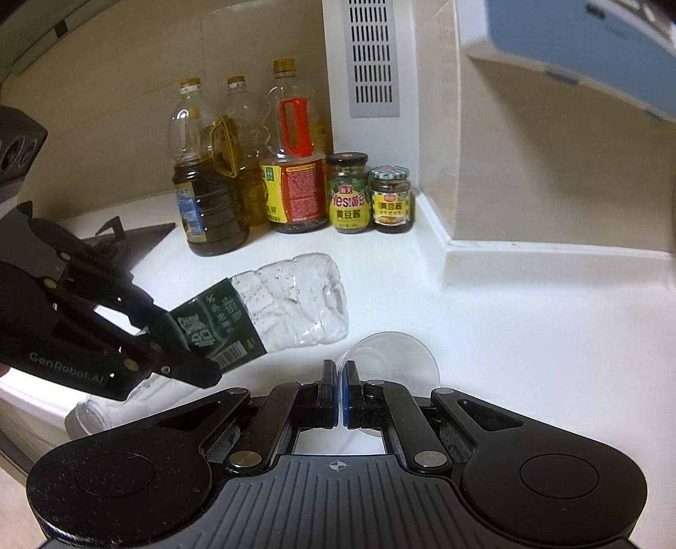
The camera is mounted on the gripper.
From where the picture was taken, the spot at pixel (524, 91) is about 9.1 inches away.
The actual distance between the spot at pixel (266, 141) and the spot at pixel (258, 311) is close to 15.1 inches.
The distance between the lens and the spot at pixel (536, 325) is 11.5 inches.
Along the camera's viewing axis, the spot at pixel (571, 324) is 11.2 inches out.
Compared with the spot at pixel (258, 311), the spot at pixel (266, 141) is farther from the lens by 11.1 inches.
